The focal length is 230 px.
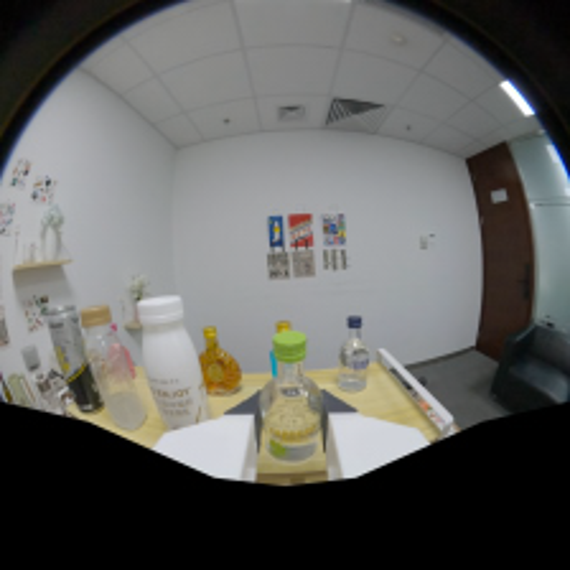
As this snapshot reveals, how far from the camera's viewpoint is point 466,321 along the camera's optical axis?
2017mm

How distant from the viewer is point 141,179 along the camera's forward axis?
1329mm

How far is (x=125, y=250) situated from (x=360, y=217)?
1956 millimetres

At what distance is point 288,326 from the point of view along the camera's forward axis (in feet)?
0.855

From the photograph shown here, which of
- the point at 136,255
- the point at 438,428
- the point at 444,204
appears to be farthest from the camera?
the point at 444,204

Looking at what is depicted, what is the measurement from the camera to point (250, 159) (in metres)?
1.854

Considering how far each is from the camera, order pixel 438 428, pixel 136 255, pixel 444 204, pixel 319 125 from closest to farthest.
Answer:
1. pixel 438 428
2. pixel 136 255
3. pixel 319 125
4. pixel 444 204

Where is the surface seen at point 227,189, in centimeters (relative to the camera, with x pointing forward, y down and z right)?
(188.3, -90.2, -53.3)

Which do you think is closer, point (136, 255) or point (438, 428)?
point (438, 428)

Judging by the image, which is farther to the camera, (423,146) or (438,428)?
(423,146)

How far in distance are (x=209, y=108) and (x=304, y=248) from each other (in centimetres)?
152.7

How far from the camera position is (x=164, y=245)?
177.4cm

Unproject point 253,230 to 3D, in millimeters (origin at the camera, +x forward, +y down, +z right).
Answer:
(1919, -500, -284)

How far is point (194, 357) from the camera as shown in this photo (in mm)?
167

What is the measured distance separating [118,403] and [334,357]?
2065mm

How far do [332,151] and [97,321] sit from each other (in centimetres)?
225.6

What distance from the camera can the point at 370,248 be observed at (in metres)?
1.934

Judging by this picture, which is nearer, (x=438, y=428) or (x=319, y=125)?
(x=438, y=428)

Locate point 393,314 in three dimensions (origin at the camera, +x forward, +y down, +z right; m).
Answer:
(1.994, 0.272, 1.059)

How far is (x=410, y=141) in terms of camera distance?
179.2cm

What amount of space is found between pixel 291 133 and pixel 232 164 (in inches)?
26.02

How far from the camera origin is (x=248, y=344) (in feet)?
6.619

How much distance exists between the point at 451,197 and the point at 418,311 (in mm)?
1424
